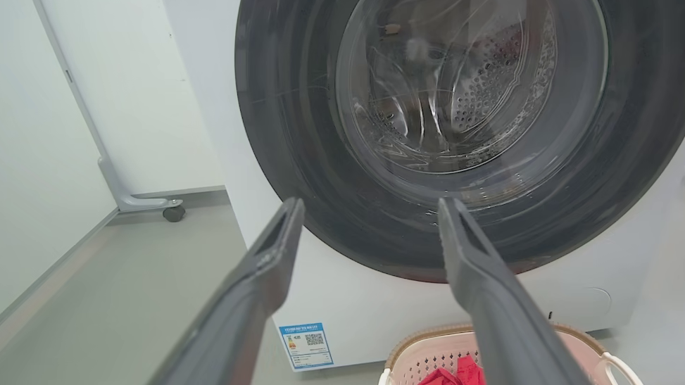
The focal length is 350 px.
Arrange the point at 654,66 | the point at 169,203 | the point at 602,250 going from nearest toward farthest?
the point at 654,66 → the point at 602,250 → the point at 169,203

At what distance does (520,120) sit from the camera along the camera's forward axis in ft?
1.36

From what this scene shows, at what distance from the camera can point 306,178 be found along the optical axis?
401mm

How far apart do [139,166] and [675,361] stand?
59.21 inches

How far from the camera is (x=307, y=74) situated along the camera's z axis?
352mm

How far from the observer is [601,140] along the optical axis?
1.245 feet

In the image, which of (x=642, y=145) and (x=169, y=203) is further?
(x=169, y=203)

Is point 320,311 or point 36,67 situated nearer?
point 320,311

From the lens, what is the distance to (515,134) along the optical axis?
0.42 metres

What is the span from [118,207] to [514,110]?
4.341 feet

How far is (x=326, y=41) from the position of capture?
0.34 meters

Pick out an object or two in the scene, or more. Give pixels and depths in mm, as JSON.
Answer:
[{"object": "basket", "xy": [423, 362], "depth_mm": 492}]

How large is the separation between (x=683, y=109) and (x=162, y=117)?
1.24 metres

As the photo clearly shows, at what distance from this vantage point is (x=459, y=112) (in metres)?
0.41

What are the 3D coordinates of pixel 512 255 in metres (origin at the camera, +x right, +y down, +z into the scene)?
(0.224, 0.082, 0.434)

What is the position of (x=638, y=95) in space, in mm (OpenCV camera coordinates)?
(324, -107, 346)

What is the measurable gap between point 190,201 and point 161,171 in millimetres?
157

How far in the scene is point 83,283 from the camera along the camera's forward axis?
0.98m
